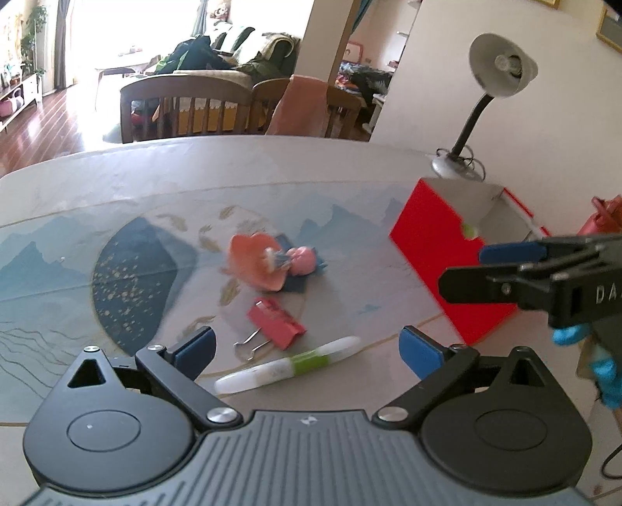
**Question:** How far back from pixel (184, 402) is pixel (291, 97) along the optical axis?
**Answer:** about 86.7 centimetres

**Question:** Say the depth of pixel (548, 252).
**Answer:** about 15.7 centimetres

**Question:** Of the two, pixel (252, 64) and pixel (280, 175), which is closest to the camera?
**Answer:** pixel (280, 175)

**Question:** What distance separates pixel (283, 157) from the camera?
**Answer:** about 52.1 centimetres

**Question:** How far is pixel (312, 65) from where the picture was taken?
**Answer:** about 177.1 centimetres

